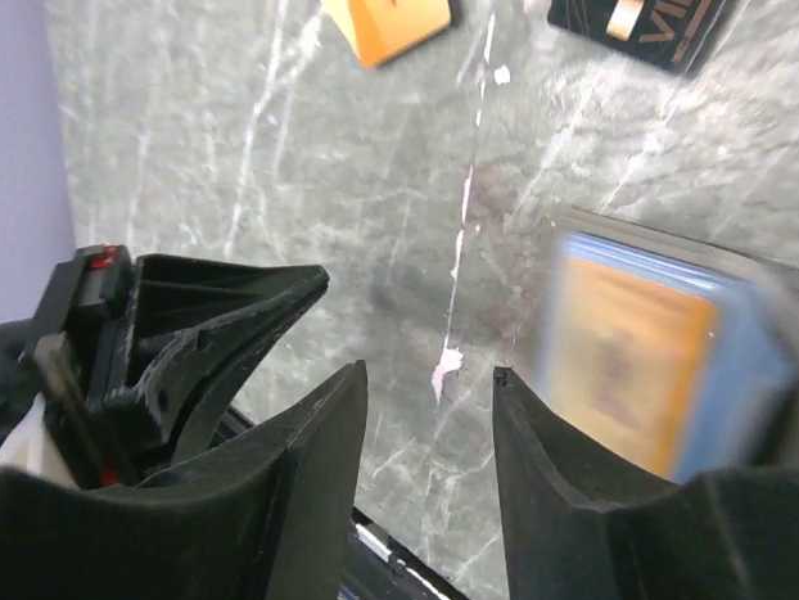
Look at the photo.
Image-space vertical direction needed to move the small white scrap at (451, 360) onto the orange card at (383, 25): up or down?
Answer:
up
If the black card at (651, 28) were picked up and set down at the small white scrap at (451, 360), which way would it have moved across the image: left or right?
Answer:
left
To reach the small white scrap at (451, 360), which is stationary, would the black card at (651, 28) move closer to the camera or farther from the camera?
Answer:
farther
